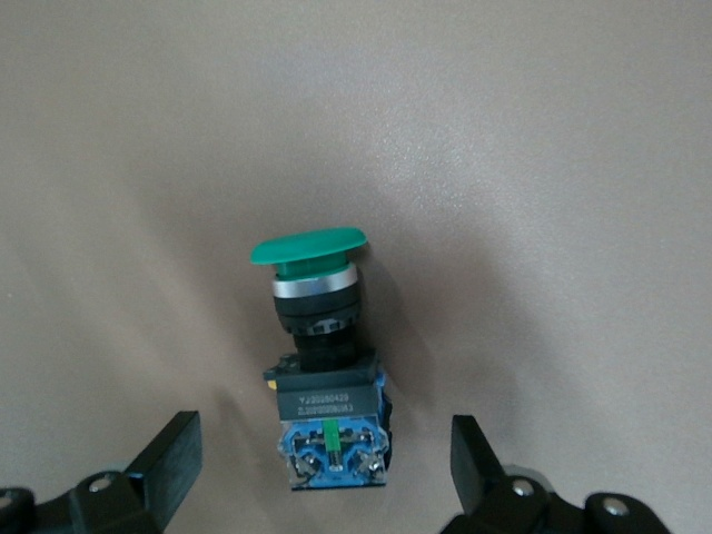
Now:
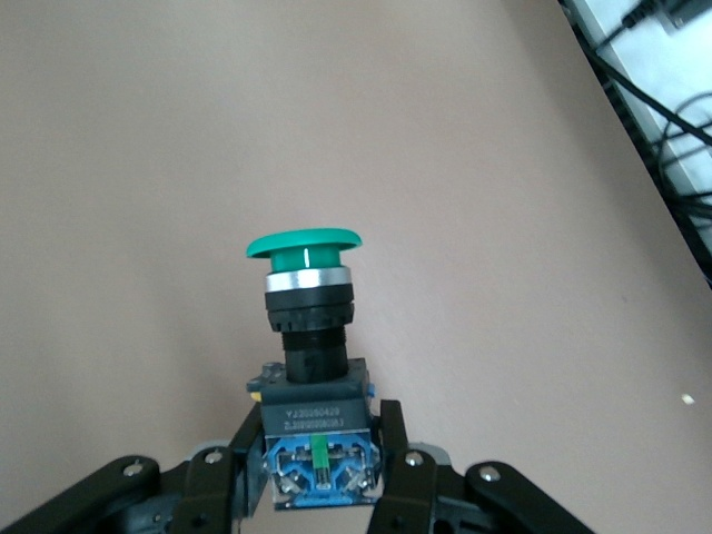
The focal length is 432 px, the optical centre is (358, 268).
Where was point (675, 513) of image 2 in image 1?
out of view
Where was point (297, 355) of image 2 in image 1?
moved
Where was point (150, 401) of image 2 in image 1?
[90, 185]
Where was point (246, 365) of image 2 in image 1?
[227, 94]
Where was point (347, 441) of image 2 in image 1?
moved
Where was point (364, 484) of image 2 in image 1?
moved
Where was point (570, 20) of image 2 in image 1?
out of view
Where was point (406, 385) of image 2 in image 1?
[530, 73]
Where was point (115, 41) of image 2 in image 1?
out of view
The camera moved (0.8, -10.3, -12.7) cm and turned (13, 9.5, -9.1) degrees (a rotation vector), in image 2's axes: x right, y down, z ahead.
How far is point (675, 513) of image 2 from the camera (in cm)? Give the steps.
In image 1: out of view, so can't triangulate
Depth by eye ≈ 28.8 cm
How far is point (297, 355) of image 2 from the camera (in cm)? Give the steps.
In image 1: it moved, so can't triangulate
Depth by eye ≈ 13.1 cm
